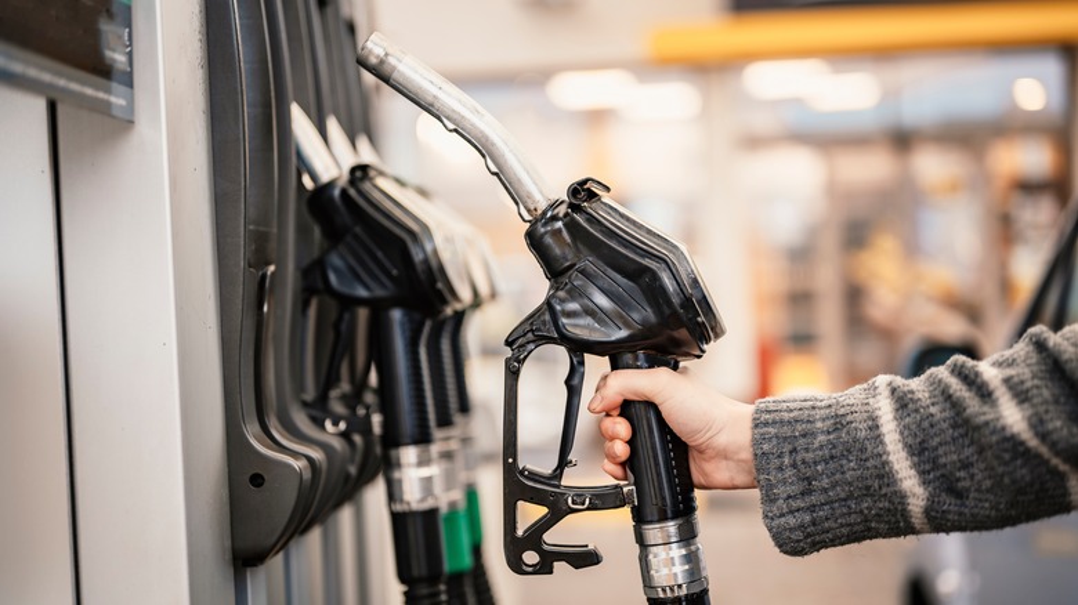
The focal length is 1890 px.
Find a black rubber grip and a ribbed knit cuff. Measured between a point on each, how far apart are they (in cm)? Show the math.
Black rubber grip: at (655, 453), depth ≈ 134.6 cm
Ribbed knit cuff: at (825, 471), depth ≈ 139.2 cm
Gap in the image plane ≈ 12.9 cm
Depth gap = 139.2 - 134.6 = 4.6 cm
Total distance = √(gap in the image plane² + depth gap²) = √(12.9² + 4.6²) = 13.7 cm
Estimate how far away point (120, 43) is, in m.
1.270
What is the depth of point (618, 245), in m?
1.339
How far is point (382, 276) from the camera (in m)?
1.514
